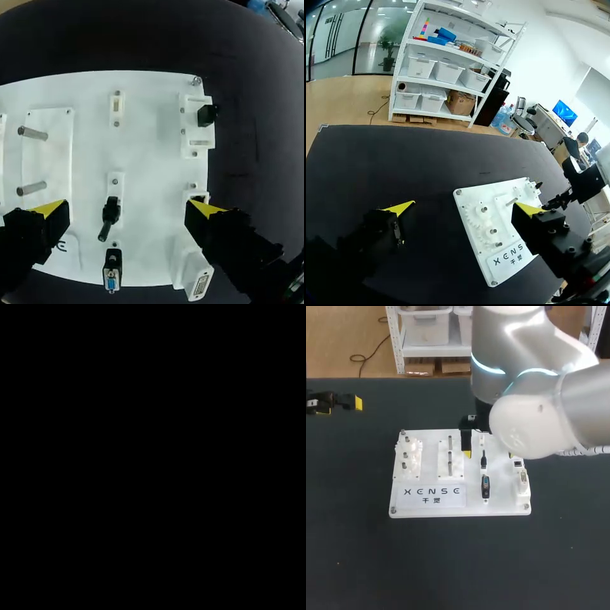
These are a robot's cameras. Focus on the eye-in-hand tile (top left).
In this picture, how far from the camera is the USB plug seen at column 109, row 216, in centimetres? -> 11.2 cm, roughly.
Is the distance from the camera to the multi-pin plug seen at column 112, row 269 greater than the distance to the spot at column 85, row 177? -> no
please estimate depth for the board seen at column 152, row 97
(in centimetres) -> The depth is 16.0 cm.
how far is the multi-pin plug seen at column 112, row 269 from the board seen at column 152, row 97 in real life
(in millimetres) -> Approximately 168 mm.
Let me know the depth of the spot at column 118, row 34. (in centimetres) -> Approximately 16.6 cm.
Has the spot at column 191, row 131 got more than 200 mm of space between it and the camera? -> no
